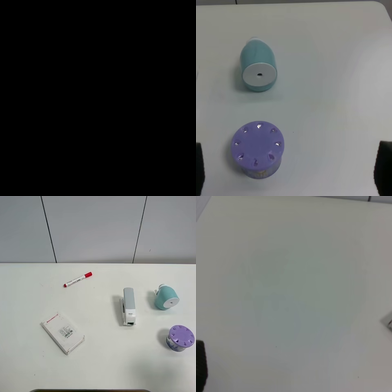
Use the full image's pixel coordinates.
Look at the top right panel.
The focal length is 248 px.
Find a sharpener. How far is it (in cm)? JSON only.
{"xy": [259, 68], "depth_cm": 41.5}
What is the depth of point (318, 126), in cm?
43.6
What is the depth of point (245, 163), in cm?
34.0
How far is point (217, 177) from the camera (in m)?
0.382
